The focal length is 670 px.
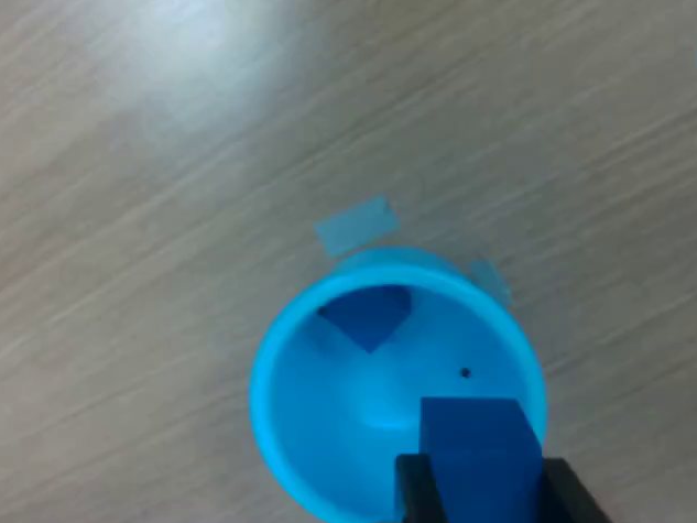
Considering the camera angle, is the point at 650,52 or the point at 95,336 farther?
the point at 95,336

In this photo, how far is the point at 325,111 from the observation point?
278 millimetres

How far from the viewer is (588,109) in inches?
10.66

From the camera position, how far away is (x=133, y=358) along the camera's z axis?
0.309m

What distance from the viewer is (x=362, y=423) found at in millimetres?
297

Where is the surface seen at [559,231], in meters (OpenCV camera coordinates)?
(0.088, -0.012, 0.283)

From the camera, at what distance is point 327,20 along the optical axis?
0.884 ft

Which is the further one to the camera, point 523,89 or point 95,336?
point 95,336

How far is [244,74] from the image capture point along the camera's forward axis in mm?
277

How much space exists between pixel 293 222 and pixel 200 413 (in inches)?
3.98

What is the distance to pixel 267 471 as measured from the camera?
0.318 metres

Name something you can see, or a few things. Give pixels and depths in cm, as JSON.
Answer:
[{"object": "dark blue cube", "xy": [477, 445], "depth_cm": 15.1}]

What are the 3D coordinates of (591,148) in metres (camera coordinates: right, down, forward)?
(0.098, -0.046, 0.274)

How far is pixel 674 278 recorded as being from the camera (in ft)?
0.932

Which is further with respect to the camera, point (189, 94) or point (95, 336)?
point (95, 336)

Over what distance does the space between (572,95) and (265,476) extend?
216 millimetres

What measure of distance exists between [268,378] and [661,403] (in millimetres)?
180
